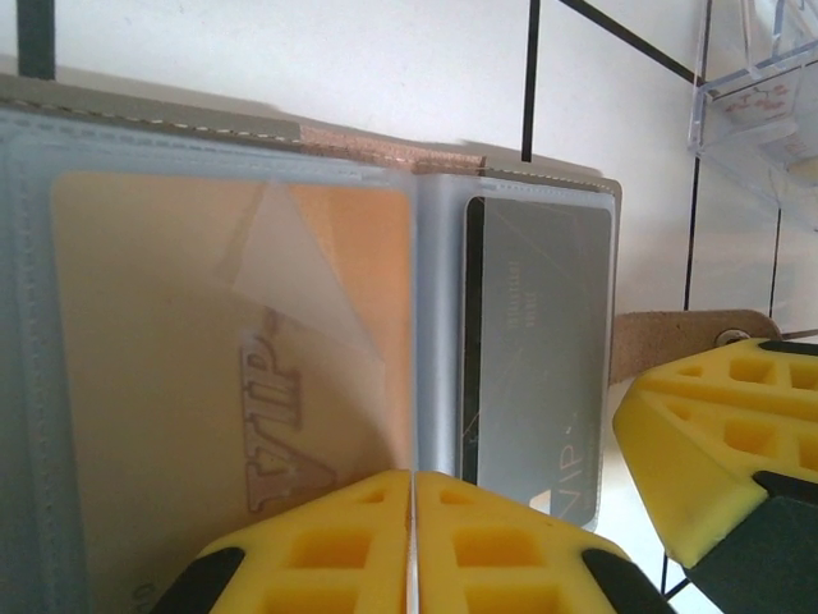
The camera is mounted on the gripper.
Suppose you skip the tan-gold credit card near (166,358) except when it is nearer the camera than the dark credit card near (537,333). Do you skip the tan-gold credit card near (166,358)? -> No.
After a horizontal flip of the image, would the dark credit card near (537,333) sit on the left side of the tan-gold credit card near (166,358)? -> Yes.
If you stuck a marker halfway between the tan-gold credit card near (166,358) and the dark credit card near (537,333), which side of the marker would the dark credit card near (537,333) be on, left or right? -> Right.
